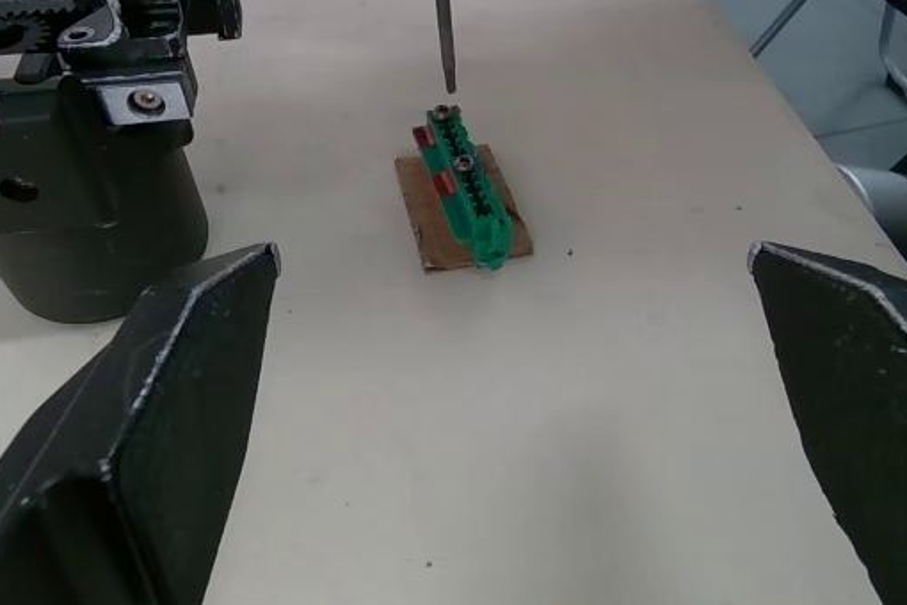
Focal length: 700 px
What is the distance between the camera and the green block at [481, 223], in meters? About 0.163 m
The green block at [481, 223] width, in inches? About 0.5 in
